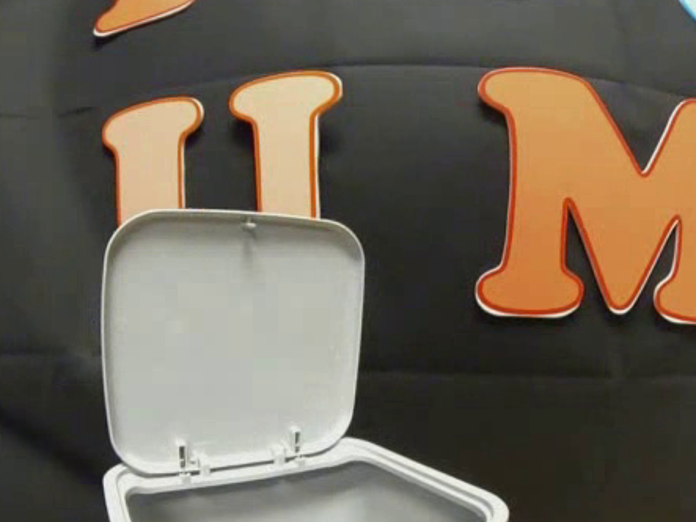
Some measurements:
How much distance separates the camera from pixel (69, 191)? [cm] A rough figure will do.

65 centimetres.

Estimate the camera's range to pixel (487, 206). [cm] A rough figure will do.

53 centimetres.

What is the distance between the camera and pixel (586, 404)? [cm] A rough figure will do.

52 centimetres.

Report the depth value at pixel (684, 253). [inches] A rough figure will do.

19 inches.

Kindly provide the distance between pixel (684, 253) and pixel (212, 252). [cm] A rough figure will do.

50 centimetres.

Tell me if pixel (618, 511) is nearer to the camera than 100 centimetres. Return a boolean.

True

